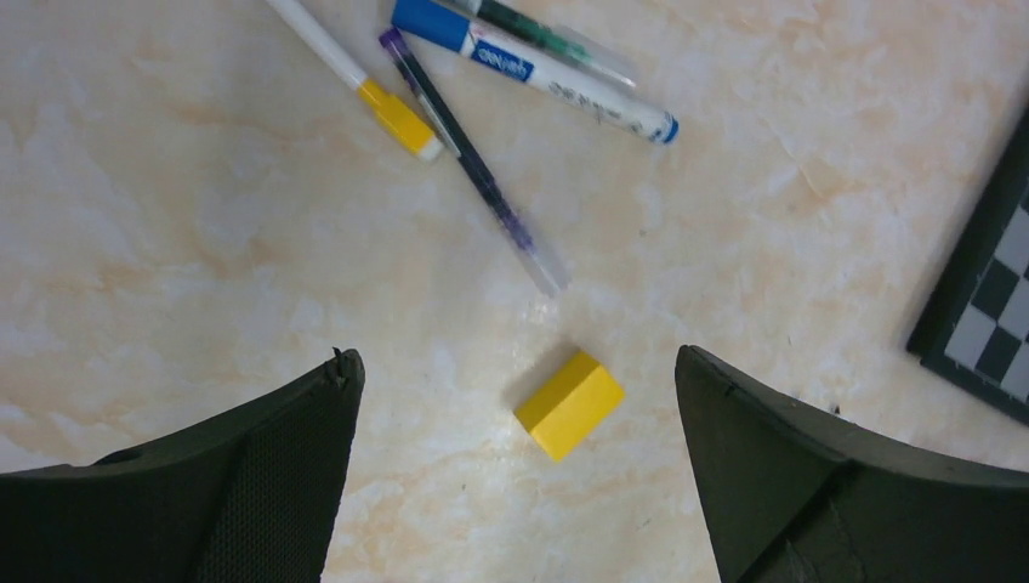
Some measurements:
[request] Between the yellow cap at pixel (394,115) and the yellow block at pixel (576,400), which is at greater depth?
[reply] Farther: the yellow block
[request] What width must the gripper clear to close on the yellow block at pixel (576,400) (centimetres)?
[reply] Around 3.3 cm, I'd say.
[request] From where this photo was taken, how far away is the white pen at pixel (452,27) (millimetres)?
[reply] Somewhere near 218 mm.
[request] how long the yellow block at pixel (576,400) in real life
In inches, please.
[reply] Maybe 1.9 in.
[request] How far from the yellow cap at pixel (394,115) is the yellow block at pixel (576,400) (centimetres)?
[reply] Looks like 15.5 cm.
